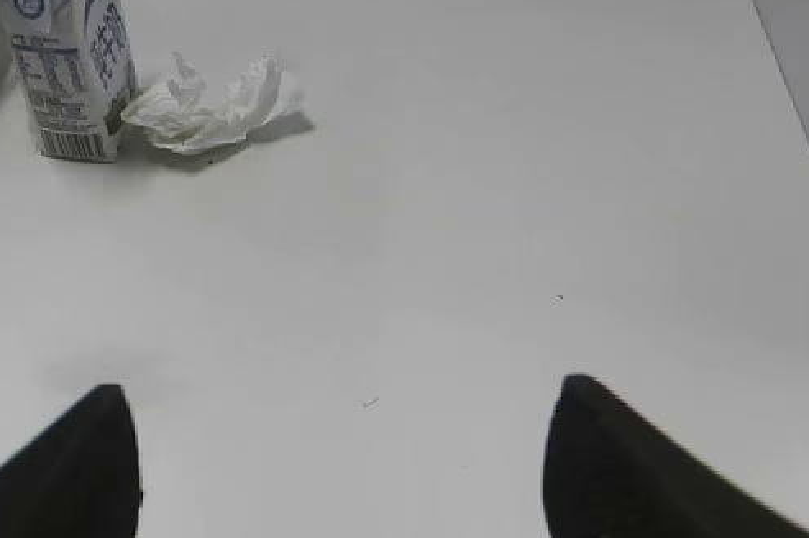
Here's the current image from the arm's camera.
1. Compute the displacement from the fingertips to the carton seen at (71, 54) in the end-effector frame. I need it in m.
left by 0.124, up by 0.012, forward by 0.292
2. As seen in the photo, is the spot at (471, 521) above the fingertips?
no
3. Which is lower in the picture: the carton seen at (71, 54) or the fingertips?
the fingertips
